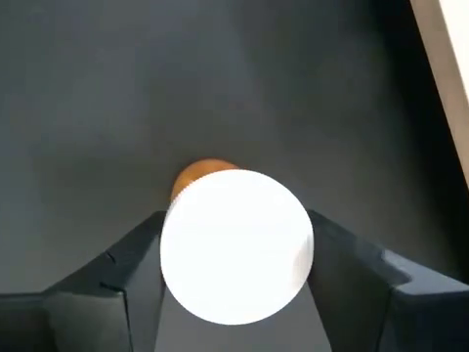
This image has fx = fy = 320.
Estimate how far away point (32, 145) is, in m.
0.141
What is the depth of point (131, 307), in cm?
6.6
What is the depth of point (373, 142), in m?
0.160
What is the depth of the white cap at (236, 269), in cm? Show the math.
True span ≈ 4.5 cm
Opposite edges: (236, 169), (236, 325)
Apparent span = 325 − 169 = 156 px
Distance from the camera = focal length × true span / apparent span = 320 × 4.5 / 156 = 9.2 cm
